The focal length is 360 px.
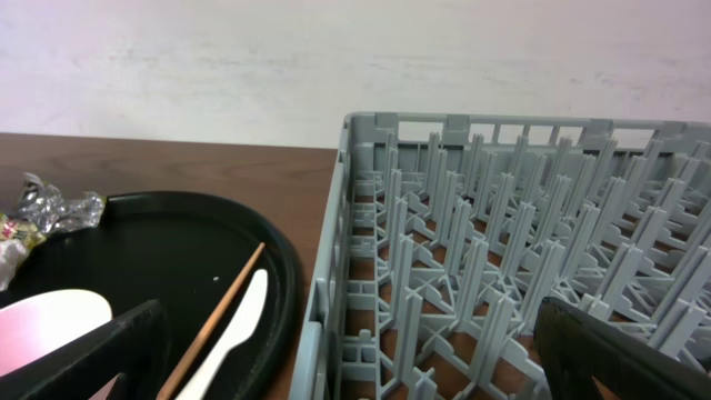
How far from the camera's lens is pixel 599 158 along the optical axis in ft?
1.47

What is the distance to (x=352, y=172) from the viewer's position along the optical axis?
45.5cm

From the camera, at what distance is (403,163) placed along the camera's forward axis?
495 mm

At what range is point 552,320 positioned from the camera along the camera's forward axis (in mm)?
86

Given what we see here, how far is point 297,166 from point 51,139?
476 mm

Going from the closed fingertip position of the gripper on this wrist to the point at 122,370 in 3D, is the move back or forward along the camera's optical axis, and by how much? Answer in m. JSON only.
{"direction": "back", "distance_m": 0.020}

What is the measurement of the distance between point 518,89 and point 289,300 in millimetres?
466

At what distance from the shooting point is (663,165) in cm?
44.6

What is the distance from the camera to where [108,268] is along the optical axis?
1.163 feet

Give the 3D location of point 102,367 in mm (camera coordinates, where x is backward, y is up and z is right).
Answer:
(-69, -33, -48)

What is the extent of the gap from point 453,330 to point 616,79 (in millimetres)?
481

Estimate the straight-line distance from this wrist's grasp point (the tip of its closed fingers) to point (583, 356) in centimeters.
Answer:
5.3

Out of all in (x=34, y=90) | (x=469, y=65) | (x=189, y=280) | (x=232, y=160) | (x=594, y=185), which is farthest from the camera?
(x=34, y=90)

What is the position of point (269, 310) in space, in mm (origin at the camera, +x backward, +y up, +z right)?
(-302, -94, -69)

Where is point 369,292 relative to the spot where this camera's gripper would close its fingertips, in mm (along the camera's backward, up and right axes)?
(-226, -49, 16)

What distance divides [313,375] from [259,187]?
0.38 metres

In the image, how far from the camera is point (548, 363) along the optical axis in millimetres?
88

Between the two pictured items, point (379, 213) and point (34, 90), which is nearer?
point (379, 213)

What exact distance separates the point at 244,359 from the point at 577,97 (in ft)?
1.89

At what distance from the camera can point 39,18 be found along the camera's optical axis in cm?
57.1

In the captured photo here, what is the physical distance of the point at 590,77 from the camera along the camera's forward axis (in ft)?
1.74

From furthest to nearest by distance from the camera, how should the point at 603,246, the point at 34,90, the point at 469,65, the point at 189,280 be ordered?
the point at 34,90 → the point at 469,65 → the point at 603,246 → the point at 189,280

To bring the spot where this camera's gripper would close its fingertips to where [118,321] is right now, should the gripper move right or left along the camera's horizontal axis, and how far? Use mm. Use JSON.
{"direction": "left", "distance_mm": 51}

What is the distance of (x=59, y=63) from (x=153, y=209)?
38.5 centimetres

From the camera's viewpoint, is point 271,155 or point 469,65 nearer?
point 469,65

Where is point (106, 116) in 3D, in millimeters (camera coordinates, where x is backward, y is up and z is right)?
(-641, 148, -441)

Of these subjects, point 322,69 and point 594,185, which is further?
point 322,69
